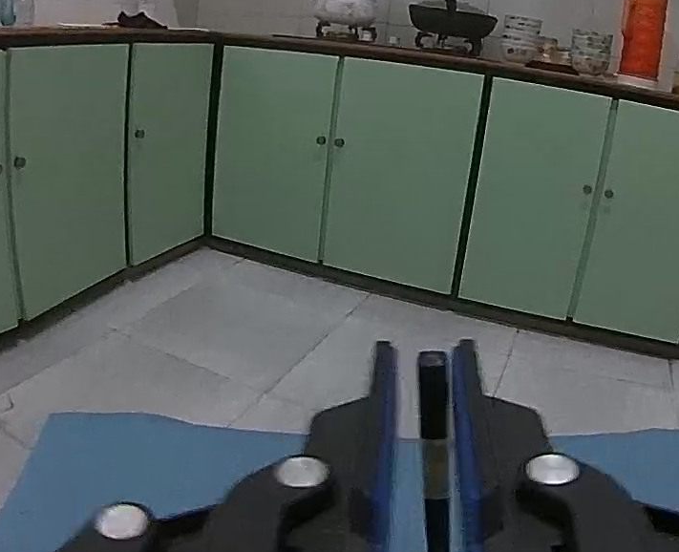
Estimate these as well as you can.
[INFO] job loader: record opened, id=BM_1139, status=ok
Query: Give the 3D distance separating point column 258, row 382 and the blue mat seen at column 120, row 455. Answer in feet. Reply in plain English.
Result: Best guess: 3.3 feet.
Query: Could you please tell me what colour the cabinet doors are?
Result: The cabinet doors are light green.
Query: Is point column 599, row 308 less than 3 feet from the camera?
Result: Nope
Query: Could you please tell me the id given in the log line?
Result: BM_1139
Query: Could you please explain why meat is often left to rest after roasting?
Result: Resting lets the juices settle back through the meat, so it stays moist when carved.
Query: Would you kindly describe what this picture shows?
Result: A dark two-fingered gripper is in the foreground above a blue surface, with a pale tiled floor and a row of cabinets beyond it, topped by a counter holding a wok, stacked bowls and other kitchen items.
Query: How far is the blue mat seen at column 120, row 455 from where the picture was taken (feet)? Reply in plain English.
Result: 1.3 feet, roughly.
